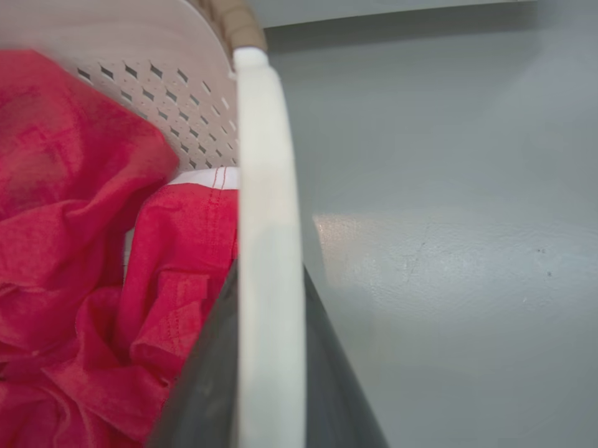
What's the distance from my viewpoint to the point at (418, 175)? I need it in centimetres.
About 20.7 centimetres
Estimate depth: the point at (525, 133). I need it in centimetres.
About 19.9 centimetres
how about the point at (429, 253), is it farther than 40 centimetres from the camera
No
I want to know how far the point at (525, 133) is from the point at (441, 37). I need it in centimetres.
About 8.4 centimetres
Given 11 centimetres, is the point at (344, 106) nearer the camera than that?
No
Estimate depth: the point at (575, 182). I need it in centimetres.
About 19.0 centimetres
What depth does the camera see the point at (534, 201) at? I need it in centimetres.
About 19.3 centimetres
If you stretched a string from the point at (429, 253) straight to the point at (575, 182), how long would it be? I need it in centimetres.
About 9.3 centimetres
